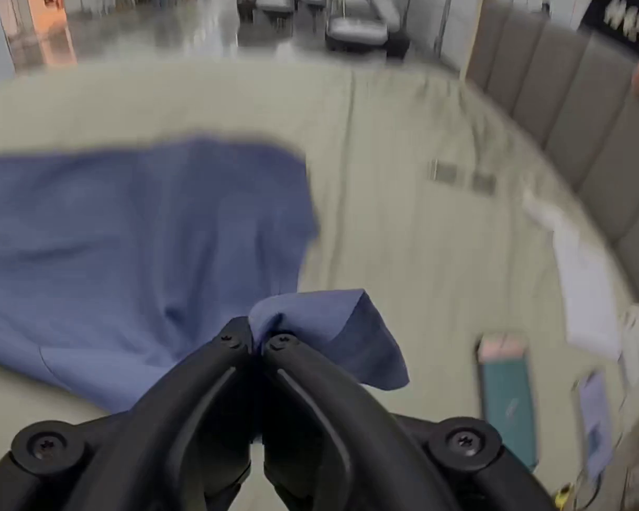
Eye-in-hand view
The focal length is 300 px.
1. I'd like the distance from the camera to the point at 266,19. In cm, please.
275.2
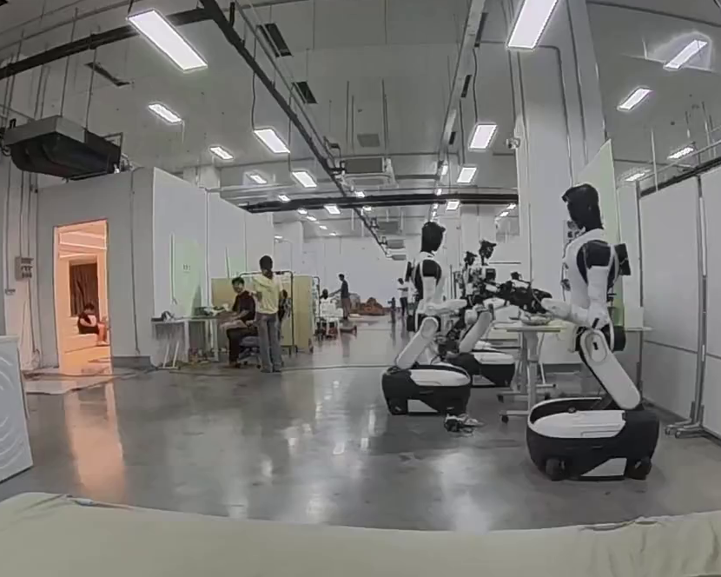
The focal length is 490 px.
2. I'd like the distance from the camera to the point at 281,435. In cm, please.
351.7
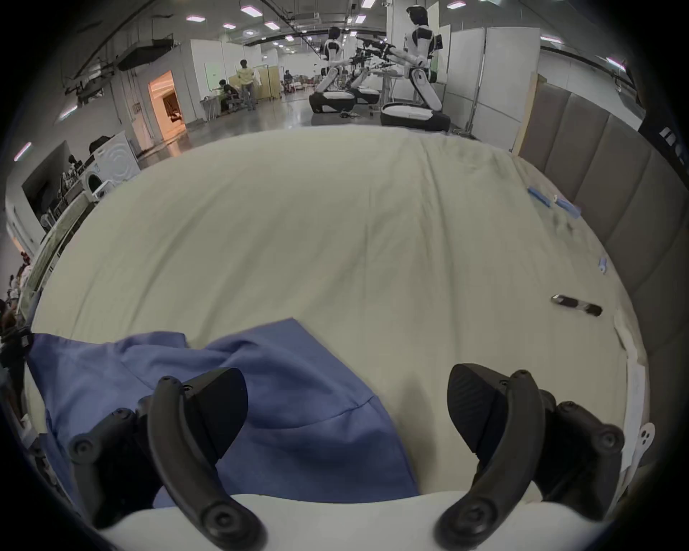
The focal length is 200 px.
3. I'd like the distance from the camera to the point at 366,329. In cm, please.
14.7
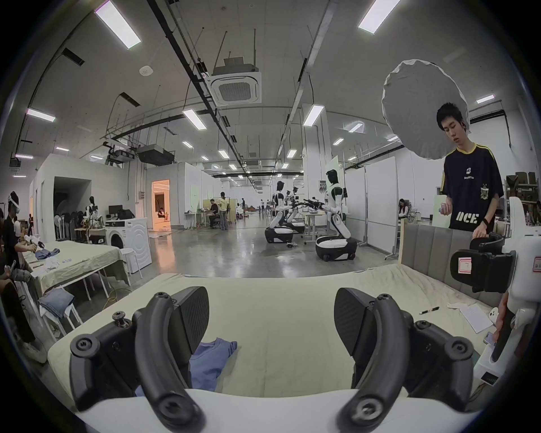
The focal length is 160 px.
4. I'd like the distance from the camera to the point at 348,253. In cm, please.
245.6
